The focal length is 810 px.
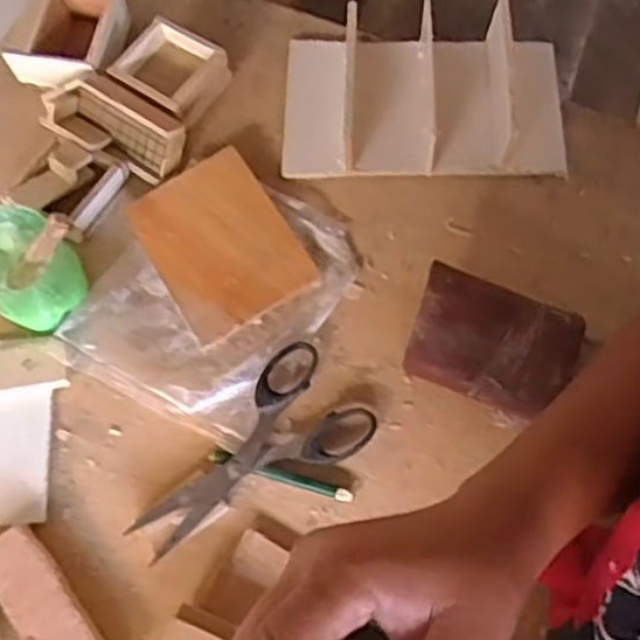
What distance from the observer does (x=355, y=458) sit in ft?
1.646

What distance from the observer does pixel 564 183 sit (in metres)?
0.565

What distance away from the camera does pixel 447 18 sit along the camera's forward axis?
6.566 feet

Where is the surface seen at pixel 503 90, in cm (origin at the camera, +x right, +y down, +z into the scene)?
(12.8, -16.0, 55.7)

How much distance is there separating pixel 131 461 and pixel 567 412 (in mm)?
279

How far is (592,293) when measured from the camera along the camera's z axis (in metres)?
0.539

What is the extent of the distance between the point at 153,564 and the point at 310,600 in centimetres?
22.3

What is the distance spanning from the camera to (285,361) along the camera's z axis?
1.739ft

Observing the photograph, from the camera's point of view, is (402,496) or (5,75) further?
(5,75)

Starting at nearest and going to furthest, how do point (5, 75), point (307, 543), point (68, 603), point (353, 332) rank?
point (307, 543) → point (68, 603) → point (353, 332) → point (5, 75)

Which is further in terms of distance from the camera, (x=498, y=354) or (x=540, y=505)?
(x=498, y=354)

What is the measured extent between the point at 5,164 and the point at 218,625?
354mm

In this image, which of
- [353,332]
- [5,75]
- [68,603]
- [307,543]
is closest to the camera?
[307,543]

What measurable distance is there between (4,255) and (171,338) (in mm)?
117

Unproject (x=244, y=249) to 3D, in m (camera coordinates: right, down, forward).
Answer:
(-0.051, -0.048, 0.551)

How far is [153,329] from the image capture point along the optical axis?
1.784ft

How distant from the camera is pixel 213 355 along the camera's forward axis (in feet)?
1.738

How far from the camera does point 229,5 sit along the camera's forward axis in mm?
649

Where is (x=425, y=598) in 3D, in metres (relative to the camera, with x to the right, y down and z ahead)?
(0.037, 0.098, 0.288)

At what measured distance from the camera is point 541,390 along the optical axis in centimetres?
48.0

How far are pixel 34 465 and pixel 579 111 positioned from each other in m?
0.448

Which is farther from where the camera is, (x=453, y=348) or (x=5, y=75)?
(x=5, y=75)

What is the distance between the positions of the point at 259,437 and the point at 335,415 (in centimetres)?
4.9
